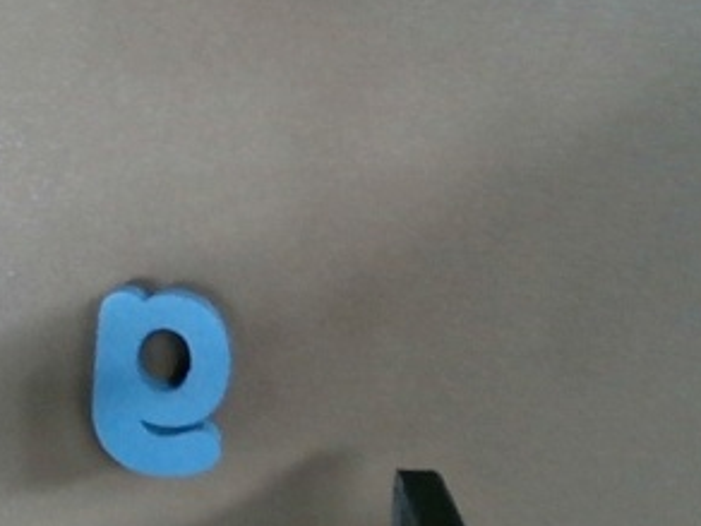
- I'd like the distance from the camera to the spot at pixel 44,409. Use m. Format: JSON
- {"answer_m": 0.172}
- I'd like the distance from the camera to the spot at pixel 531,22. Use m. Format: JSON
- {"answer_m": 0.168}
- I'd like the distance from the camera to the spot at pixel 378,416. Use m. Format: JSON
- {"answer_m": 0.179}
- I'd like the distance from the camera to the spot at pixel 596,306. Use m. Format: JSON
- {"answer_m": 0.179}
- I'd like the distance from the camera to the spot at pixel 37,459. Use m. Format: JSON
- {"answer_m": 0.173}
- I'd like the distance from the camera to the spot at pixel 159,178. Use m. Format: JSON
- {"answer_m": 0.166}
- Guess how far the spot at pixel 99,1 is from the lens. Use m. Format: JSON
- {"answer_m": 0.158}
